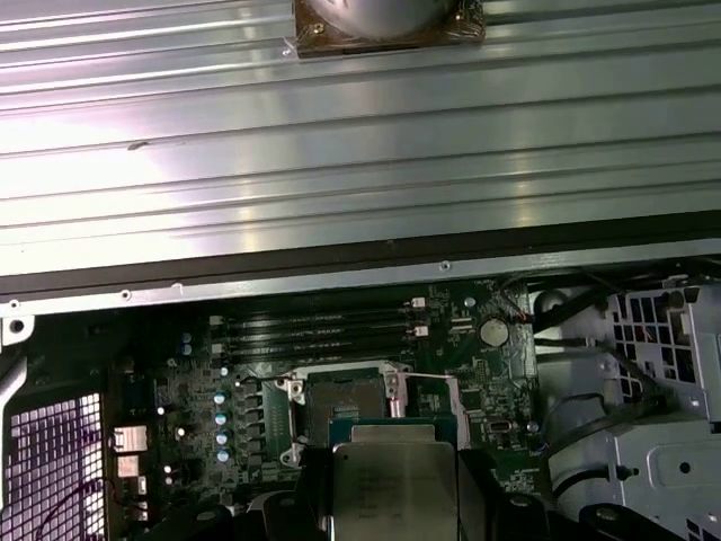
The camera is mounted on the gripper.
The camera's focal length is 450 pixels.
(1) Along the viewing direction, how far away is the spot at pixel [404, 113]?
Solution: 37.7 centimetres.
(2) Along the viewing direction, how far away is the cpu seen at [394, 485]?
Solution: 14.8 centimetres.
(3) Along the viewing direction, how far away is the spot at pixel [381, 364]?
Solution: 32.9 centimetres.
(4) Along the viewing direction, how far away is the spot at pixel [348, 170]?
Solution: 37.4 centimetres.
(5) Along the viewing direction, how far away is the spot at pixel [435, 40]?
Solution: 37.1 centimetres.
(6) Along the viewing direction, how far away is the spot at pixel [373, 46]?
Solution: 37.5 centimetres.
